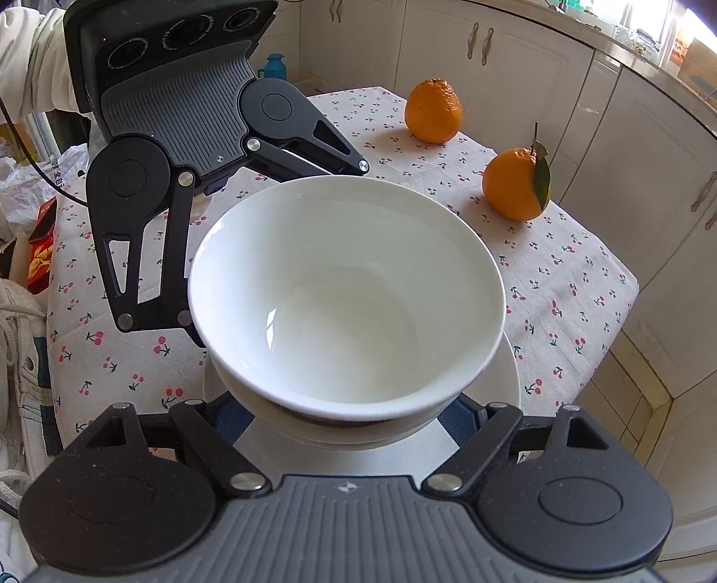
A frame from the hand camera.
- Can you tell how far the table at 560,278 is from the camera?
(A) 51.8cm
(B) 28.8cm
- (B) 28.8cm
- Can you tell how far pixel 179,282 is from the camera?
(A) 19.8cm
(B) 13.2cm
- (B) 13.2cm
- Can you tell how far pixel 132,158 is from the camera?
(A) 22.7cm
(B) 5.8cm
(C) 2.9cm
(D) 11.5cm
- (D) 11.5cm
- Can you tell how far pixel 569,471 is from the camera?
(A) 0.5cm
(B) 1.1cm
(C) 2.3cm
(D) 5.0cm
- (D) 5.0cm
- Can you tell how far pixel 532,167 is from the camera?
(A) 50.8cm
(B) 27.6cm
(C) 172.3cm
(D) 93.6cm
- (B) 27.6cm
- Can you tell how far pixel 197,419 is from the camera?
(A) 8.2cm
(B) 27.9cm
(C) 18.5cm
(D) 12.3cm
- (A) 8.2cm
